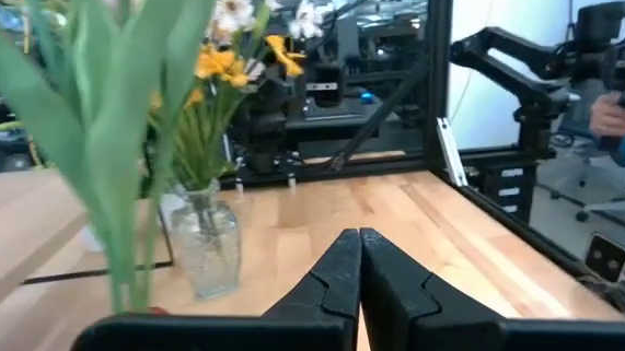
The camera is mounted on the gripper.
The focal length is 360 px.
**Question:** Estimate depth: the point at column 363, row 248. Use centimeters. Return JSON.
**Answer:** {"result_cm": 8.9}

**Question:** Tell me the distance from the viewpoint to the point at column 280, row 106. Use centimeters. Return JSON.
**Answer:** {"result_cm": 50.0}

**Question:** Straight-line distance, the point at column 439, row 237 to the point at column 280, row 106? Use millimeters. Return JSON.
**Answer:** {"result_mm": 290}

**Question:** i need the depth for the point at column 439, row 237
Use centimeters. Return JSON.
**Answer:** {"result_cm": 49.7}

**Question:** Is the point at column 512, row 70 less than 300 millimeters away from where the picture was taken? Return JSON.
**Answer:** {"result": false}

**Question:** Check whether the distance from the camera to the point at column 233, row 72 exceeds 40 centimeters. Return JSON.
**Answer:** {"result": false}

